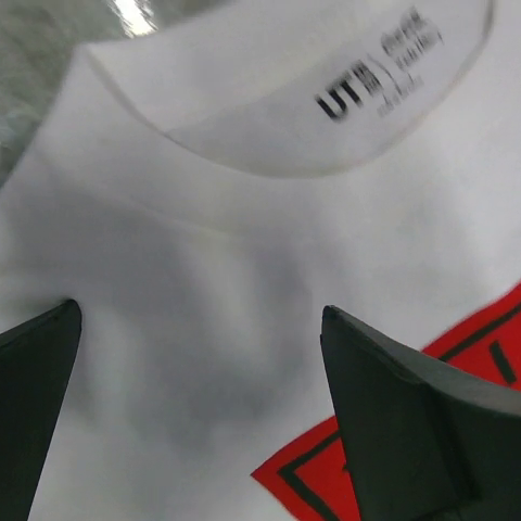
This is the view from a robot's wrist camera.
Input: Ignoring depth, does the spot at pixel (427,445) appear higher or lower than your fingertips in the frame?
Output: lower
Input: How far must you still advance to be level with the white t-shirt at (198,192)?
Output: around 1.2 inches
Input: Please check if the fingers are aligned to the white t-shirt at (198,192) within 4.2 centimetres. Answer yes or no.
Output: yes
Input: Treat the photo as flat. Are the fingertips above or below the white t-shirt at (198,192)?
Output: below
